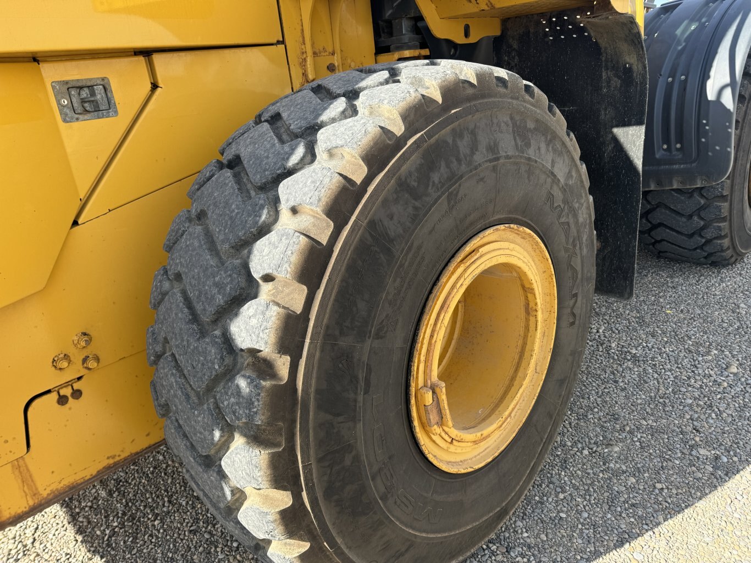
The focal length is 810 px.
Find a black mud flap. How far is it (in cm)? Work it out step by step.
Pixel: (595, 115)
Opposite edges: (565, 11), (633, 293)
Apparent size = √((633 - 565)² + (293 - 11)²) = 290 px
True size ≈ 93.6 cm
Distance from the camera = focal length · true size / apparent size = 810 · 93.6 / 290 = 261.4 cm
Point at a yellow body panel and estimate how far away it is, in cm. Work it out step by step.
Pixel: (188, 118)
Opposite edges: (77, 218), (281, 45)
Apparent size = √((281 - 77)² + (218 - 45)²) = 267 px
True size ≈ 64.3 cm
Distance from the camera = focal length · true size / apparent size = 810 · 64.3 / 267 = 195.1 cm
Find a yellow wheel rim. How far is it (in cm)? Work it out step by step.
Pixel: (484, 348)
Opposite edges: (447, 470), (517, 227)
Apparent size = √((517 - 447)² + (470 - 227)²) = 253 px
True size ≈ 68.9 cm
Distance from the camera = focal length · true size / apparent size = 810 · 68.9 / 253 = 220.6 cm
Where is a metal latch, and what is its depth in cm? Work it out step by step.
Pixel: (84, 99)
Opposite edges: (55, 98), (114, 100)
Apparent size = √((114 - 55)² + (100 - 98)²) = 59 px
True size ≈ 13.0 cm
Distance from the camera = focal length · true size / apparent size = 810 · 13.0 / 59 = 178.5 cm
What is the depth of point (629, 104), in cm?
256.9
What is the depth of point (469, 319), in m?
2.364
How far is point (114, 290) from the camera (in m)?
1.914
